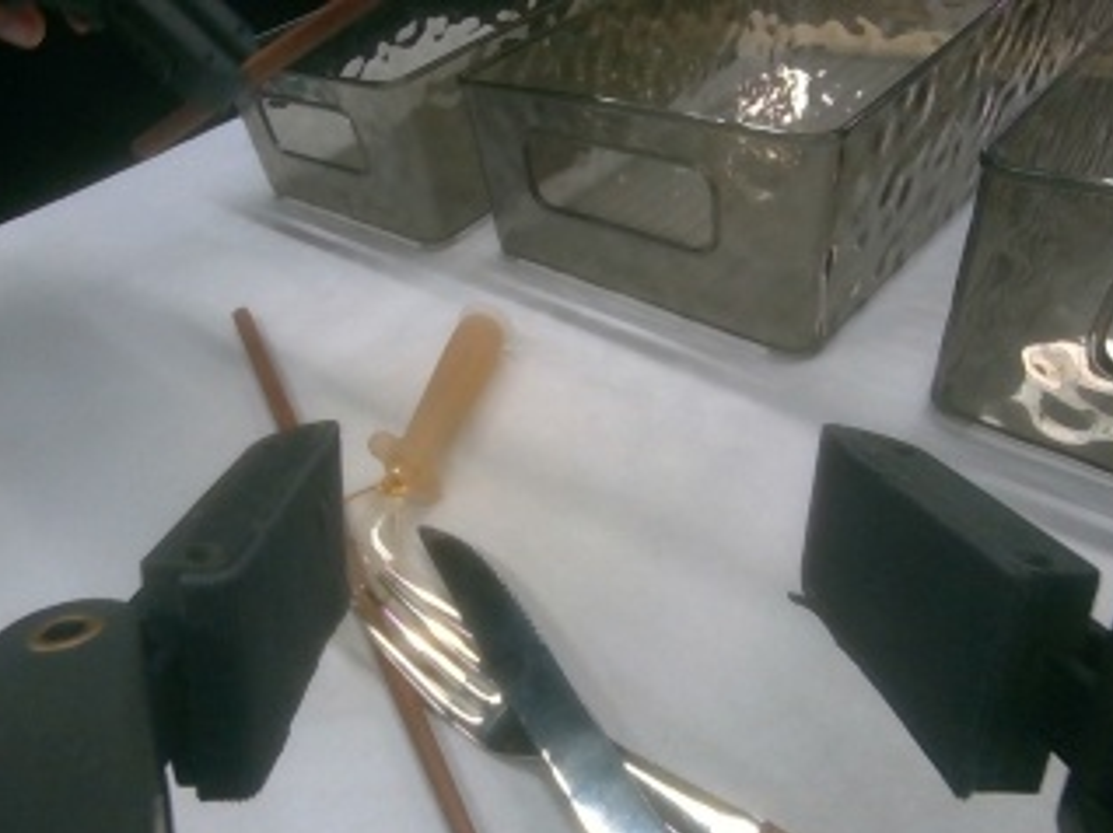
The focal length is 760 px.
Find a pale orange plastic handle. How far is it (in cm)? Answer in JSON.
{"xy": [411, 453], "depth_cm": 25.0}
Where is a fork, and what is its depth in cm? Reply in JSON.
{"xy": [418, 631], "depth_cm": 20.2}
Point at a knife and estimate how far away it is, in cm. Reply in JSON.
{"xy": [582, 757], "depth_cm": 16.8}
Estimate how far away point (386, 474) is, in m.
0.245
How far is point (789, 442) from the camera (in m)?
0.226
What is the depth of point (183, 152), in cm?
51.2
